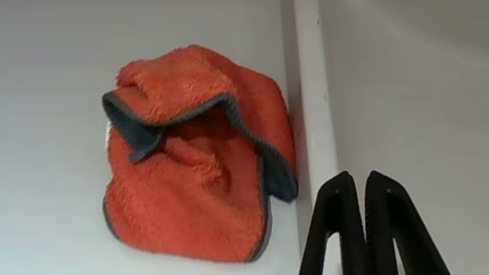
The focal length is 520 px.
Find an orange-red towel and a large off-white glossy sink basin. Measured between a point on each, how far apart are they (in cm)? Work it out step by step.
Orange-red towel: pixel (202, 155), depth ≈ 28.2 cm
Large off-white glossy sink basin: pixel (485, 29), depth ≈ 42.0 cm
Gap in the image plane ≈ 23.2 cm
Depth gap = 42.0 − 28.2 = 13.8 cm
Distance = √(gap in the image plane² + depth gap²) = √(23.2² + 13.8²) = 27.0 cm
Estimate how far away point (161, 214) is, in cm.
28.6
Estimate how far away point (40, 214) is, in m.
0.306
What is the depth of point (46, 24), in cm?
36.2
